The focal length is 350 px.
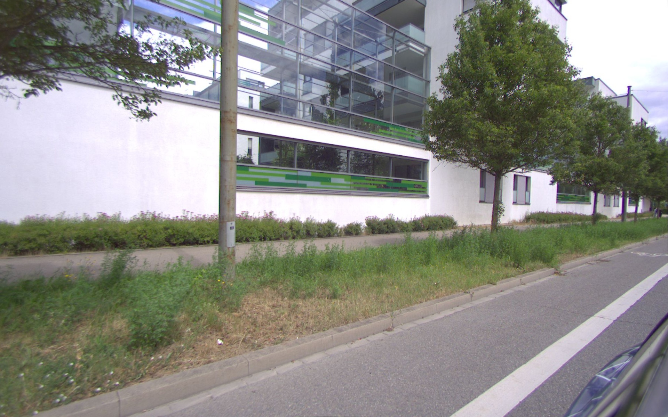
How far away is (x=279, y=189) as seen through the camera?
13657 millimetres

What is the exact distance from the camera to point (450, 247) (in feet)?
33.1

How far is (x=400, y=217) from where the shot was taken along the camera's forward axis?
18.3 m

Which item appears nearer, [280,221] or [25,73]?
[25,73]

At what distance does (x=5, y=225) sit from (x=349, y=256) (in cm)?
784

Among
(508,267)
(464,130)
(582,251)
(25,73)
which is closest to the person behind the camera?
(25,73)

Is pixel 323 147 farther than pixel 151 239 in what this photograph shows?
Yes

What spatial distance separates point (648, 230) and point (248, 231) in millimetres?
18364

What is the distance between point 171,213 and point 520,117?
10.5 m

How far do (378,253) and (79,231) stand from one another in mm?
7145

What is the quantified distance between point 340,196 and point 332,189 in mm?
485

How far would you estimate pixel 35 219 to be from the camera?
8212 mm

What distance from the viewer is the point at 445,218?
18644 millimetres

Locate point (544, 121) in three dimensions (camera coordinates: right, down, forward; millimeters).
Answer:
(5165, -1927, 8298)

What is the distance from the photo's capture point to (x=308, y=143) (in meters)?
14.4

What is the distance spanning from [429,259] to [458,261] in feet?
2.33

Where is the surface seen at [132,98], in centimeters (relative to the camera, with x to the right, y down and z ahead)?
(-229, -119, 402)

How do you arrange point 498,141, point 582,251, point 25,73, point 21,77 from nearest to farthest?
point 25,73, point 21,77, point 498,141, point 582,251

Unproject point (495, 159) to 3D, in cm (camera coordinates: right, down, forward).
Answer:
(443, -117, 921)

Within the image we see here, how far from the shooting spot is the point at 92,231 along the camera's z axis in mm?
8474

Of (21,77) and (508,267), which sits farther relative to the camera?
(508,267)

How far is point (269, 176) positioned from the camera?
1340 cm

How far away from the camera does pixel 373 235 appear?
14545 mm
